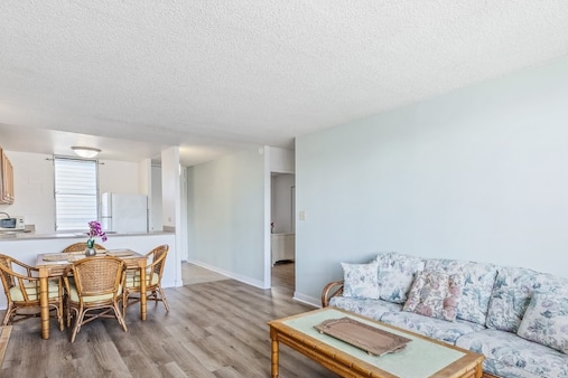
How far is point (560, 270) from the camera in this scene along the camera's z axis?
7.77 ft

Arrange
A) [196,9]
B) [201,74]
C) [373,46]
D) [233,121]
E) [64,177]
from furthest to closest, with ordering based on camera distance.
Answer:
[64,177]
[233,121]
[201,74]
[373,46]
[196,9]

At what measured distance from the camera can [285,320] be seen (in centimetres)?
239

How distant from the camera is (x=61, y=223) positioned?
6.48 m

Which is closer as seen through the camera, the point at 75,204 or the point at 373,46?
the point at 373,46

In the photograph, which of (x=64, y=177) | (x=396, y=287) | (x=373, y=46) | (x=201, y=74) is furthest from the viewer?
(x=64, y=177)

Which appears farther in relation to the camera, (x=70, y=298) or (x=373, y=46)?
(x=70, y=298)

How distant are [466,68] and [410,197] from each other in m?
1.26

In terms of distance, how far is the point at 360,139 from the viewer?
3829 millimetres

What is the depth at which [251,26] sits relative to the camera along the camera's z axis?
188 centimetres

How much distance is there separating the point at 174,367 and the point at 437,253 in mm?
2493

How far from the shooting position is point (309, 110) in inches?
136

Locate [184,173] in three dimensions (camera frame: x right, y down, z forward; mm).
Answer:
(-2354, -349, 7766)

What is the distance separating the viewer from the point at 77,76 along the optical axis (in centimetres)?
254

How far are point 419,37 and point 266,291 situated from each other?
13.4 feet

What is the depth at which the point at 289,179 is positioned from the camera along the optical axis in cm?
847

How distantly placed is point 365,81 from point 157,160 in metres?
5.33

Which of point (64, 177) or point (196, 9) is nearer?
point (196, 9)

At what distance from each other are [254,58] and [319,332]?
1.90 meters

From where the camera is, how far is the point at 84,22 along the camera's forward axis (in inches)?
72.1

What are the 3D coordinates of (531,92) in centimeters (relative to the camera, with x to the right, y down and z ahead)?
(186, -72, 254)

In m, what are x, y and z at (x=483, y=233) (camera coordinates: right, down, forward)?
(1.67, 0.37, 2.78)

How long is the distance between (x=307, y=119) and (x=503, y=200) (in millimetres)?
2074
